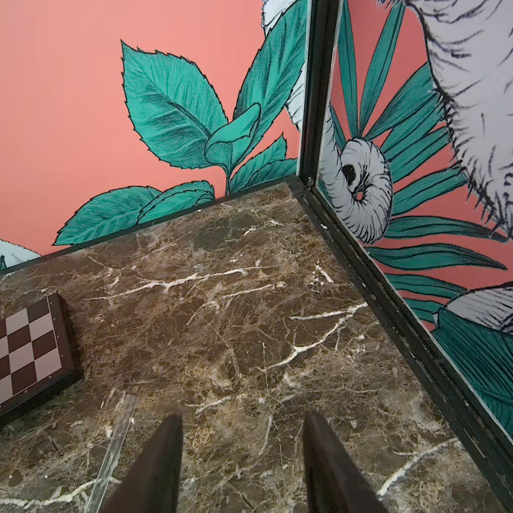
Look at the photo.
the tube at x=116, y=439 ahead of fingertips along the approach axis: 17.0 centimetres.
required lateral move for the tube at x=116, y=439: Left.
